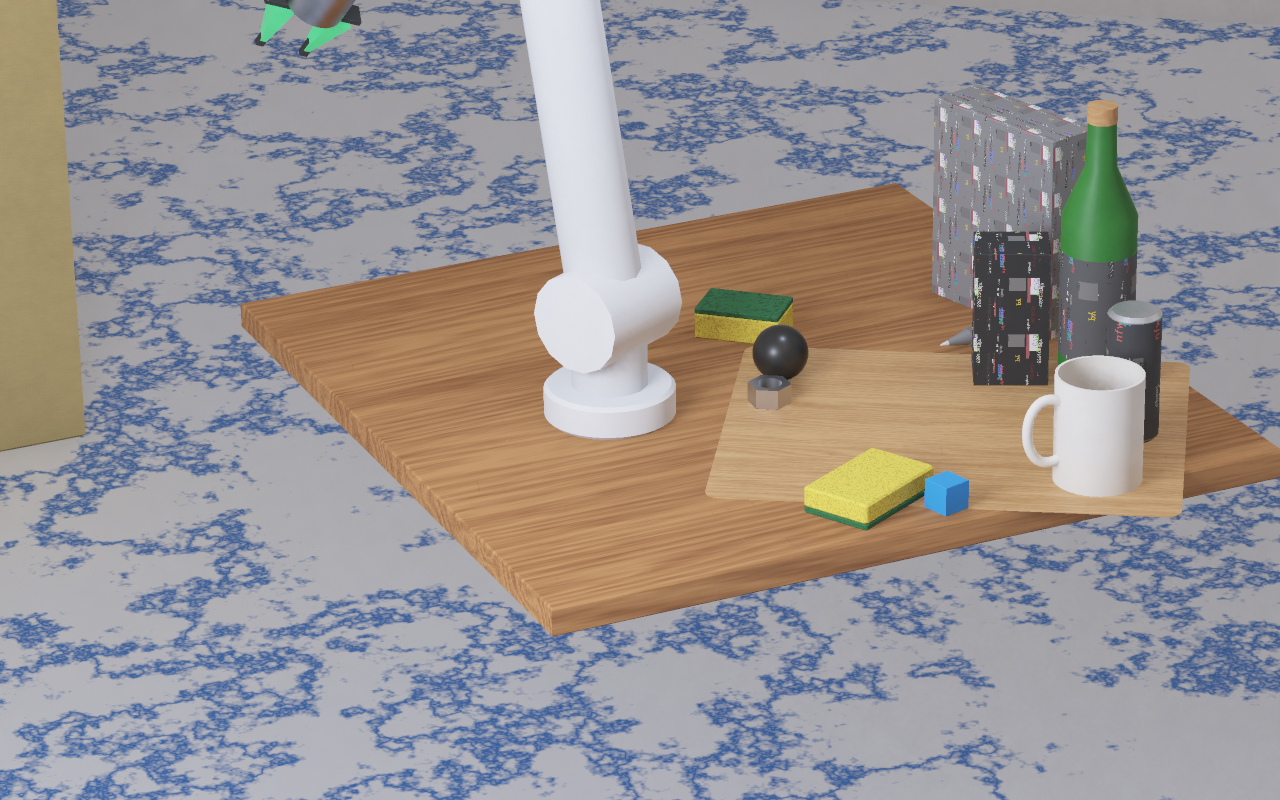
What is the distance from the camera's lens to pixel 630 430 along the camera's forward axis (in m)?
4.598

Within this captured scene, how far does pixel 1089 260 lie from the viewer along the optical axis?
4.611m

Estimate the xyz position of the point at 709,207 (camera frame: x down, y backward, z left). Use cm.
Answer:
(-30.0, -729.2, -10.8)

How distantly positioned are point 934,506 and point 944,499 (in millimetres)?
18

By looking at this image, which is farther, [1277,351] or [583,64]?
[1277,351]

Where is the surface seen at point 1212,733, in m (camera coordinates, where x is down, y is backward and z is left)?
(0.405, -5.672, -0.695)

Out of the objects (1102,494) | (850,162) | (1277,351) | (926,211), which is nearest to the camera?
(1102,494)

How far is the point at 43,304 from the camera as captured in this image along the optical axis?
6.422 m

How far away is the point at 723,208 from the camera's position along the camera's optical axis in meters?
7.287

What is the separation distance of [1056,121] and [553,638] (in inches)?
55.05

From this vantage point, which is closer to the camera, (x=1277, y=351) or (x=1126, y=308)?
(x=1126, y=308)

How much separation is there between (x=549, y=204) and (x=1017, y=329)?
8.826 ft

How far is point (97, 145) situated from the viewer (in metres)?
7.580

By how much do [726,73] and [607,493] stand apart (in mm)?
3430

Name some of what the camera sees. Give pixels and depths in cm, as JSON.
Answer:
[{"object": "block", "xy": [946, 493], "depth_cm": 441.8}, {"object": "nut", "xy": [769, 392], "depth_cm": 465.6}]

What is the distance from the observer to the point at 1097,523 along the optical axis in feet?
20.408

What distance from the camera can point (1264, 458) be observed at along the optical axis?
4.551 m

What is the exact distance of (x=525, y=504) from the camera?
175.92 inches
